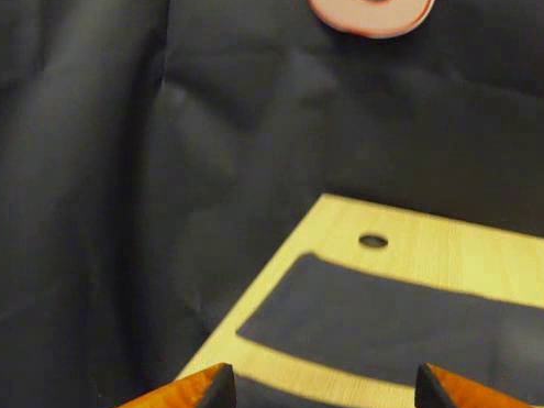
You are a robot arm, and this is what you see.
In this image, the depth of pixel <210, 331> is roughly 39.6 in.
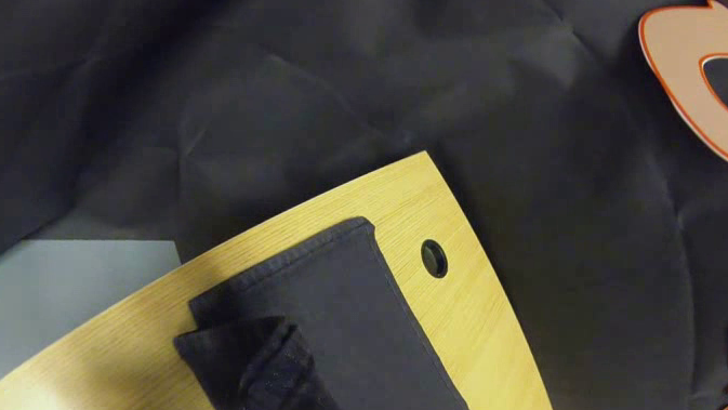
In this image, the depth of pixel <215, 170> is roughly 27.8 in.
